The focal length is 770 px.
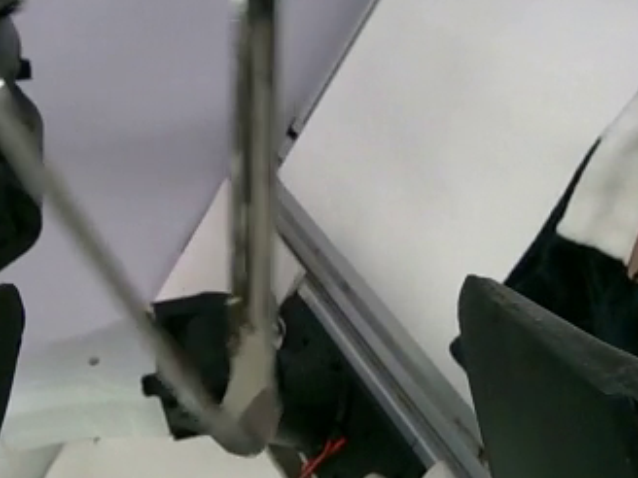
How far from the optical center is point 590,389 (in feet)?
0.310

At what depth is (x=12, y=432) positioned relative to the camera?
46.6 centimetres

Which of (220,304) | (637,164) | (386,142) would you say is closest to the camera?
(637,164)

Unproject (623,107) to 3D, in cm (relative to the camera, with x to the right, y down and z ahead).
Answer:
(17.1, -7.4, 44.0)

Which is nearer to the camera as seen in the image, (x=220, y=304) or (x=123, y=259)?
(x=220, y=304)

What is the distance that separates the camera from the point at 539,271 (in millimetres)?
435

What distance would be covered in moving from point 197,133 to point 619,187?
0.423 metres

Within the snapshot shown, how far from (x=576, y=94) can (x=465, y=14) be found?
0.441 ft

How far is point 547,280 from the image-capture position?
0.430 meters

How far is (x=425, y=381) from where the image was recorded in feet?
1.630

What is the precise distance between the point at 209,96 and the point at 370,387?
32.7 cm

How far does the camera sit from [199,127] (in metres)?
0.722

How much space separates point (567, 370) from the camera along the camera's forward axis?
101 millimetres

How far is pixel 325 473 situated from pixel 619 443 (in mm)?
470

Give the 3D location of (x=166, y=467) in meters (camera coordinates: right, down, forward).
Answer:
(-0.139, 0.207, 0.699)

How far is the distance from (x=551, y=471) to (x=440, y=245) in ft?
1.360

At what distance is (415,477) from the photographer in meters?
0.479

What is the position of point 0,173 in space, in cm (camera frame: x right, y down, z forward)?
(-13.0, -2.7, 30.5)

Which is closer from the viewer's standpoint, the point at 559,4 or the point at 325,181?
the point at 559,4

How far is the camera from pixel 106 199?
28.58 inches

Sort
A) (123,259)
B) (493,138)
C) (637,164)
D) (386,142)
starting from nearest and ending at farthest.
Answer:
(637,164), (493,138), (386,142), (123,259)

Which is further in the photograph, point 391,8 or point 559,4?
point 391,8

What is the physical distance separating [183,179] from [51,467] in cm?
39.4
